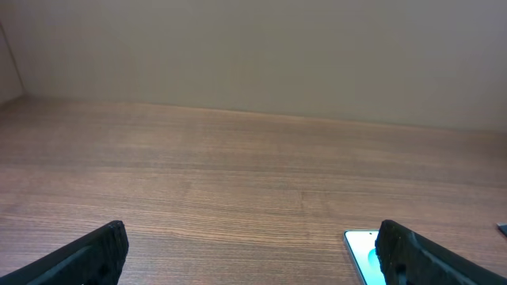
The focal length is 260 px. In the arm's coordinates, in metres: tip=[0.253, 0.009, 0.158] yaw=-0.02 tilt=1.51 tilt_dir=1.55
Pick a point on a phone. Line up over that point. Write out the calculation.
Phone: at (360, 238)
Where the gripper would land: below the image
Gap right in the image ≈ 0.147 m
Gap up in the image ≈ 0.151 m
Image right, in the arm's axes = (cos(yaw), sin(yaw)) = (cos(-0.02), sin(-0.02)) = (1.000, -0.020)
Image up, in the arm's axes = (-sin(yaw), cos(yaw)) = (0.020, 1.000)
Move = gap right × image right + gap up × image up = 0.147 × (1.000, -0.020) + 0.151 × (0.020, 1.000) = (0.150, 0.148) m
Goal = tip + move = (0.253, 0.009) + (0.150, 0.148) = (0.403, 0.157) m
Length of the move = √(0.150² + 0.148²) = 0.211 m
Lined up before moving (within 0.02 m)? 0.211 ≥ 0.02, so no
